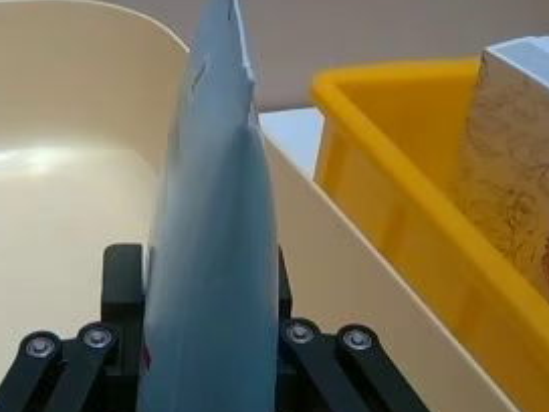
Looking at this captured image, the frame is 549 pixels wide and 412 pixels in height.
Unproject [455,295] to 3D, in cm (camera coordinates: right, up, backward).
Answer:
(5.8, -2.9, -27.6)

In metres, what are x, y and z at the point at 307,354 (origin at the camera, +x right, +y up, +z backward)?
(0.006, -0.028, -0.156)

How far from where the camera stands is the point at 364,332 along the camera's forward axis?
0.541 ft

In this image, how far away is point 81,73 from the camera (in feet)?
1.188

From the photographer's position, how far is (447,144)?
15.33 inches

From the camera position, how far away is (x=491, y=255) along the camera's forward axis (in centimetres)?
26.1

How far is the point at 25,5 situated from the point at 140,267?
21.2cm

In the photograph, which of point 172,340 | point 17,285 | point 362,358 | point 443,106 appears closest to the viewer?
point 172,340

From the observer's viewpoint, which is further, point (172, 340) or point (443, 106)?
point (443, 106)

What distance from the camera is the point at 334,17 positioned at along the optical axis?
43.9 cm

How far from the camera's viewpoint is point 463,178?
0.343m

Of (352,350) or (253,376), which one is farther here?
(352,350)

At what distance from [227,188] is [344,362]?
0.168ft

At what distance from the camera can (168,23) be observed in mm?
393

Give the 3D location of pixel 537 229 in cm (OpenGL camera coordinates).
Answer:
(9.7, -0.8, -31.5)

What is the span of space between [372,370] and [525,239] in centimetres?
18.3

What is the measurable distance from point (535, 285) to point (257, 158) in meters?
0.172

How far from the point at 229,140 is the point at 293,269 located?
15.4 centimetres

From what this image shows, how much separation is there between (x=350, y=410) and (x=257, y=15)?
0.988 ft

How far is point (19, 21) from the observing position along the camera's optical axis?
0.338 meters

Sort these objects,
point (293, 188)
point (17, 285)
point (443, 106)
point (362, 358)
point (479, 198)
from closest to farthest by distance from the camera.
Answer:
point (362, 358), point (293, 188), point (17, 285), point (479, 198), point (443, 106)

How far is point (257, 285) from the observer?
0.133 metres

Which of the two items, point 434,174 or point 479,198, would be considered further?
point 434,174
